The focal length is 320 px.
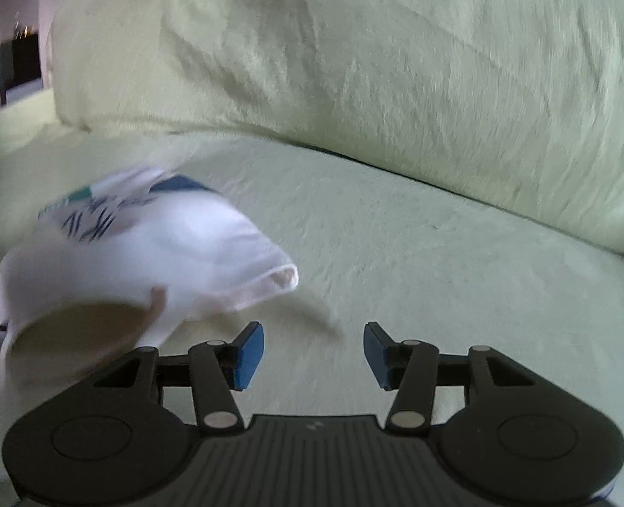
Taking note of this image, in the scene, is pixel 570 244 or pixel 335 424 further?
pixel 570 244

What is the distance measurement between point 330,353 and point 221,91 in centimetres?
44.9

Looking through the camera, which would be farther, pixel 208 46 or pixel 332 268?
pixel 208 46

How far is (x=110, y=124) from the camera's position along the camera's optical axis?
57.2 cm

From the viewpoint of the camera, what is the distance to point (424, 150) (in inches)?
13.82

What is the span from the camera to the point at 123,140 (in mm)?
511

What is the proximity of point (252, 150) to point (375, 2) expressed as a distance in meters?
0.26

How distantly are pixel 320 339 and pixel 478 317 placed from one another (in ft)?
0.34

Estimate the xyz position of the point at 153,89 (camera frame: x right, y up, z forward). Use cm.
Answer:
(-29.6, 30.6, 48.9)

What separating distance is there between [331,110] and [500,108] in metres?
0.21

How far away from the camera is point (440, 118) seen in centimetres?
32.1

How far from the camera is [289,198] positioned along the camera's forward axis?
302 millimetres

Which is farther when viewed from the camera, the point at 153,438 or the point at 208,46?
the point at 208,46

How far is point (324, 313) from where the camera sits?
185 mm

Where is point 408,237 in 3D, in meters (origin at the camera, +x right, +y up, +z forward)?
(0.081, 0.013, 0.259)

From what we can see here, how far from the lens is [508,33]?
238 mm

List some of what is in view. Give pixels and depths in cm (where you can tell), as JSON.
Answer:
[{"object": "bag", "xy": [150, 251]}, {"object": "seat", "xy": [407, 255], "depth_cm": 23.7}, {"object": "plush pale yellow-green back cushion", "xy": [407, 84], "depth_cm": 32.0}]

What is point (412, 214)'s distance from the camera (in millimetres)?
293
